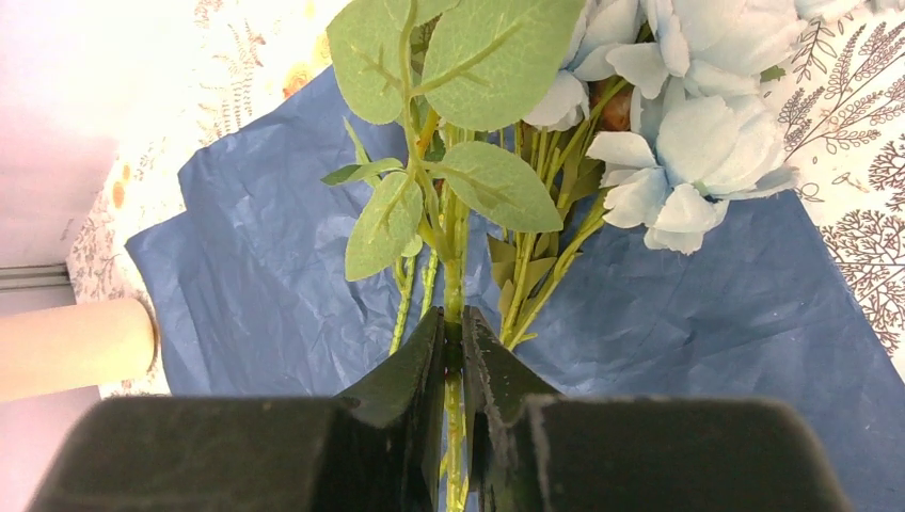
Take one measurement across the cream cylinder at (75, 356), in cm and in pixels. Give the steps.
Physical span ≈ 9.1 cm
Edge pixels: (67, 306), (81, 387)
Span in pixels = √((81 − 67)² + (387 − 306)²) = 82 px
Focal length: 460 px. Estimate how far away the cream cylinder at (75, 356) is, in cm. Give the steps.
Depth = focal length × physical span / span in pixels = 460 × 9.1 / 82 = 51.0 cm
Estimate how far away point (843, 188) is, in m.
0.185
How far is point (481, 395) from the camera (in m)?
0.078
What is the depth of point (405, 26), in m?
0.110
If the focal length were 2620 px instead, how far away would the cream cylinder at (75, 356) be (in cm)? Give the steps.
Depth = focal length × physical span / span in pixels = 2620 × 9.1 / 82 = 290.8 cm
